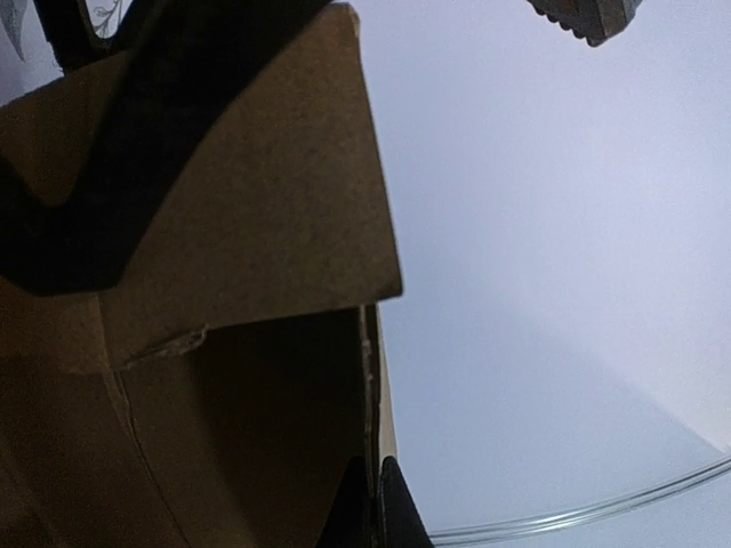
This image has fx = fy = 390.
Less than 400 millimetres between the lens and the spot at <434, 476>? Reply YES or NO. NO
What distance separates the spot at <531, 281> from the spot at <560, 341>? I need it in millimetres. ~123 millimetres
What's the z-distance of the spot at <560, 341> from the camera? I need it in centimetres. ~60.5 centimetres
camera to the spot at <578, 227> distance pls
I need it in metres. ~0.572 metres
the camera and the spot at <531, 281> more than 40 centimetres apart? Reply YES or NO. YES
